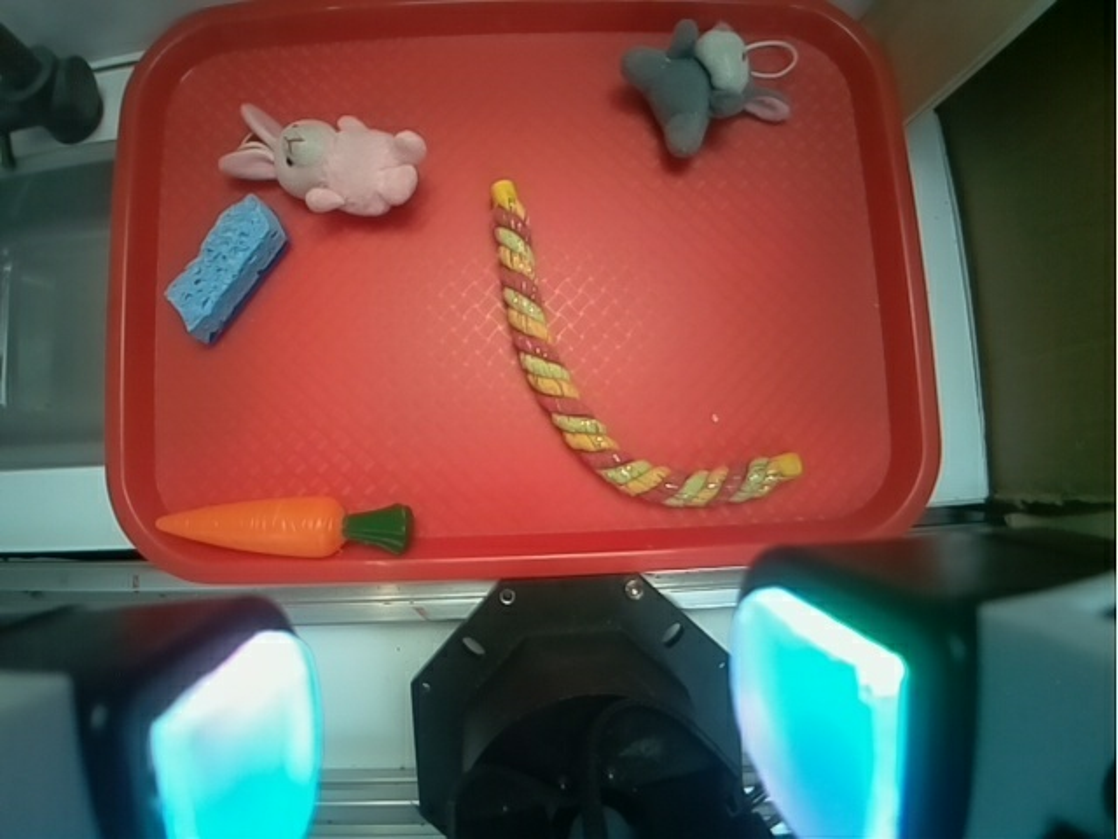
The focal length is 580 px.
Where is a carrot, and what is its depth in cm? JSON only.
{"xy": [278, 526], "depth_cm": 25.0}
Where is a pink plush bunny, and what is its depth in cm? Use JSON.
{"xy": [324, 163], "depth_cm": 27.3}
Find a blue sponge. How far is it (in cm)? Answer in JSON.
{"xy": [226, 268], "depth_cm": 26.8}
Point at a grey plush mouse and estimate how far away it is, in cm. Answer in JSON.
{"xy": [701, 84], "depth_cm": 26.6}
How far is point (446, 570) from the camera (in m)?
0.258
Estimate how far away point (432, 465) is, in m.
0.277
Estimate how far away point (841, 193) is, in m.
0.288
